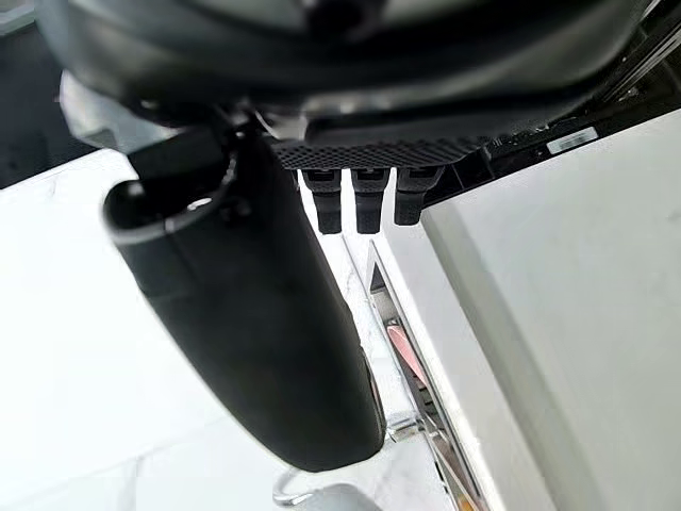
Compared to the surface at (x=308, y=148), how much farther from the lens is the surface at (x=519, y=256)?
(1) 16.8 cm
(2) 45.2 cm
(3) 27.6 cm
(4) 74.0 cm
3
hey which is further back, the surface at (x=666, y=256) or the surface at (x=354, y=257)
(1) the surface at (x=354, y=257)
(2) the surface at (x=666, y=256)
1
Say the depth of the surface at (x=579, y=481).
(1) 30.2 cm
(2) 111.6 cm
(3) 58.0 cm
1
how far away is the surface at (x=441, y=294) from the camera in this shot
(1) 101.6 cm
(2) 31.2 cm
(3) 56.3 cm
2
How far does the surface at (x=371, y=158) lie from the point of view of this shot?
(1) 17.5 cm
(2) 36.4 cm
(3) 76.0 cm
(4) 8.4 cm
4
